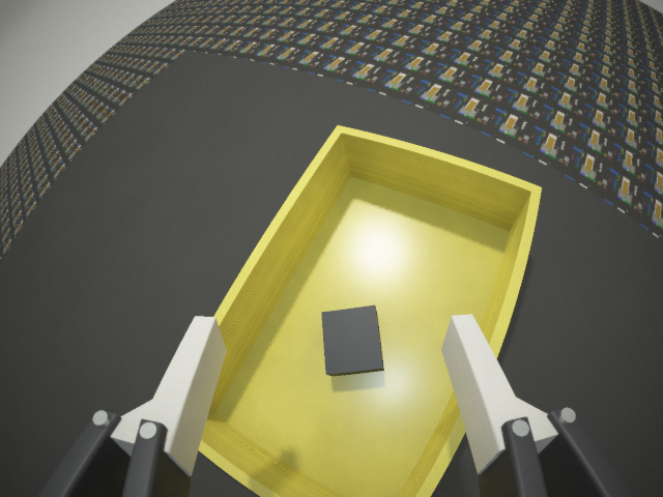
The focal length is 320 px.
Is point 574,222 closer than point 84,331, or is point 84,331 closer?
point 574,222

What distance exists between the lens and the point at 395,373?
0.17m

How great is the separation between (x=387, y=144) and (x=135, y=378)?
0.24 metres

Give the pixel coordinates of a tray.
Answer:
(358, 253)

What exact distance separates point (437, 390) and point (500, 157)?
17.4 centimetres

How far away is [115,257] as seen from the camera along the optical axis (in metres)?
0.25

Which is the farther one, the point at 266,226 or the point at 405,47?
the point at 405,47

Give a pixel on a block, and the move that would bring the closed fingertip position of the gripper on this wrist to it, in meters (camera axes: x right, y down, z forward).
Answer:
(351, 341), offset (0.010, 0.019, 0.061)

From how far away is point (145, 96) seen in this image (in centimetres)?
37.9

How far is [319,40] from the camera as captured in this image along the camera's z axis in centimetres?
157.3

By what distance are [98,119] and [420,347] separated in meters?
2.63

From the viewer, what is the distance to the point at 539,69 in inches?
46.64

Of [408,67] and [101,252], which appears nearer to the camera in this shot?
[101,252]

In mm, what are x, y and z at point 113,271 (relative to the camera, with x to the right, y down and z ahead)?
(-196, 21, 244)

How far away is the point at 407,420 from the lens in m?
0.15

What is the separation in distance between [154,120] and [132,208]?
13.8 cm

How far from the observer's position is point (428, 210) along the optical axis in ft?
0.68

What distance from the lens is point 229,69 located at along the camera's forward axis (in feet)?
1.15

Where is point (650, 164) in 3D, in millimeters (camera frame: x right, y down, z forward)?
(1346, -357, 856)
